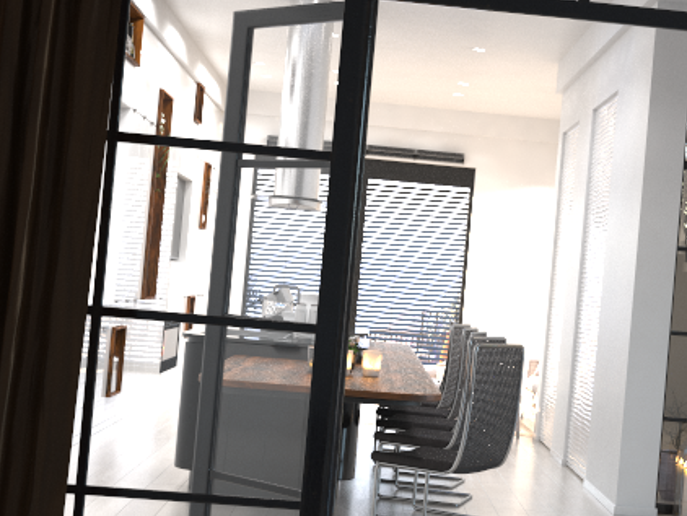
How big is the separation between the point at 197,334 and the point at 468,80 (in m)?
10.4

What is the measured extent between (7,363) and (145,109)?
0.87 m

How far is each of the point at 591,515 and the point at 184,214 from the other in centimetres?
477

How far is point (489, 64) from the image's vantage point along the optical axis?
13.2 metres

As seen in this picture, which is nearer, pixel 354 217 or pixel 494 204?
pixel 354 217

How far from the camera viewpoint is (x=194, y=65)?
433 cm

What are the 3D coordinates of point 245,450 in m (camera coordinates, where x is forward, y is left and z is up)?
(4.31, 0.29, -0.57)

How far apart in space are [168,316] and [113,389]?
0.88 ft

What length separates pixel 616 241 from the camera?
922 centimetres

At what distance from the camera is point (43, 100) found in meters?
3.97

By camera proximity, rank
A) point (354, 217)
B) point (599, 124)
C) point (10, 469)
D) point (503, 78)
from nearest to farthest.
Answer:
point (10, 469)
point (354, 217)
point (599, 124)
point (503, 78)

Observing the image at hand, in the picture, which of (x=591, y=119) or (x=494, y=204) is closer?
(x=591, y=119)

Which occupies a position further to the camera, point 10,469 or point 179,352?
point 179,352

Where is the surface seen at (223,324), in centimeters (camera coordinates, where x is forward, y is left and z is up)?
(431, 35, -20)

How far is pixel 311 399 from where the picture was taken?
4.29 metres

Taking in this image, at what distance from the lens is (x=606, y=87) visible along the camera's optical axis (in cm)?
1022

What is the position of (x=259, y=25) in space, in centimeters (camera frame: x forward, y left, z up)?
(433, 24, 69)

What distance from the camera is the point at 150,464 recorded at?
4.31 m

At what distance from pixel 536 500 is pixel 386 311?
8.32 meters

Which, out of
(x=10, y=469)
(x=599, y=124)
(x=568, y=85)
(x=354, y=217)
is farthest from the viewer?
(x=568, y=85)

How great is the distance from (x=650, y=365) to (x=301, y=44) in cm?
473

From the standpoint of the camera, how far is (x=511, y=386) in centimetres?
684

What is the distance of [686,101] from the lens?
27.8ft
